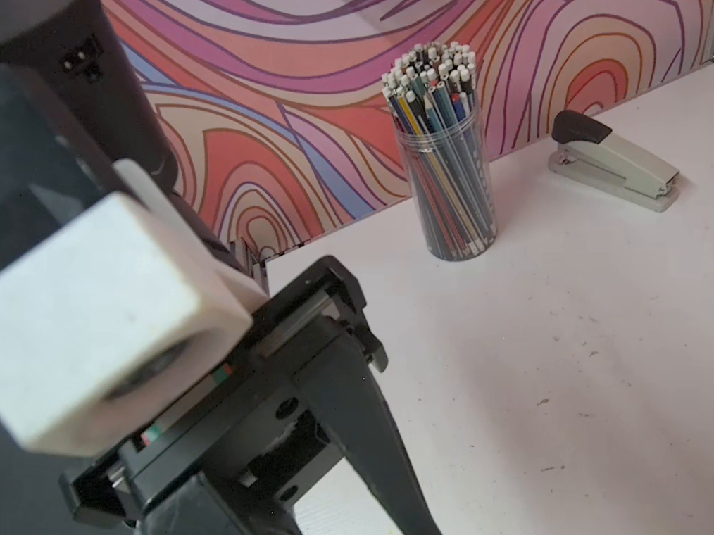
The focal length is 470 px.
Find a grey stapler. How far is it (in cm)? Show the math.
Pixel: (596, 158)
Edges: (552, 136), (671, 185)
Apparent size = √((671 - 552)² + (185 - 136)²) = 129 px
True size ≈ 14.1 cm
Depth = focal length · true size / apparent size = 470 · 14.1 / 129 = 51.4 cm
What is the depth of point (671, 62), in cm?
67.1
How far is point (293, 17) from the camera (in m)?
0.525
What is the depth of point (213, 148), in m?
0.594
